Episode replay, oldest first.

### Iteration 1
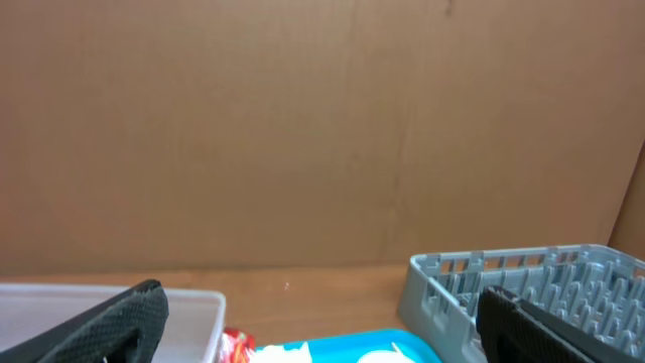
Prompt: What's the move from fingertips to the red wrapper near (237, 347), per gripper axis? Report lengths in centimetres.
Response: left: 11.0 cm, down: 30.2 cm, forward: 21.1 cm


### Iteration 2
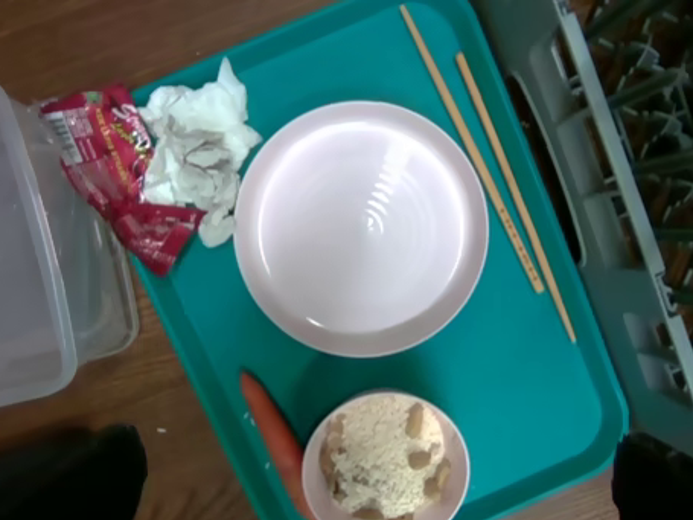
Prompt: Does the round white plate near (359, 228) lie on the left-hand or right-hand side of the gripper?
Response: left

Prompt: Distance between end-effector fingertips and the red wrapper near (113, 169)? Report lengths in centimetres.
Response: 32.8 cm


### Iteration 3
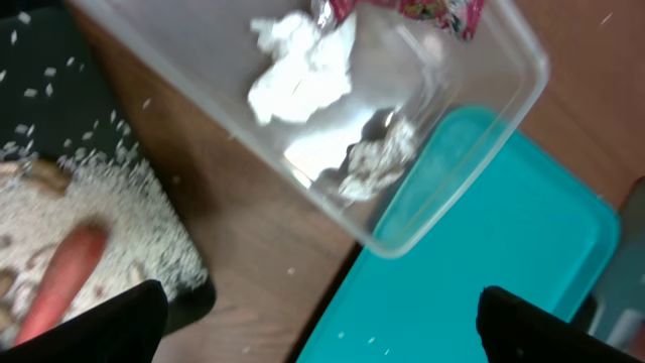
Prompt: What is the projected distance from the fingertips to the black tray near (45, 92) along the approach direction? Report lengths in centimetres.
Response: 17.9 cm

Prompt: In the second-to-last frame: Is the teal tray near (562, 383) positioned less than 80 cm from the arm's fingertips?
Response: yes

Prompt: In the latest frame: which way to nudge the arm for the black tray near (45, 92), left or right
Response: left

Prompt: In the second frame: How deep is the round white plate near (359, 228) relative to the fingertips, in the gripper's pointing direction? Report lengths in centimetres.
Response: 28.5 cm

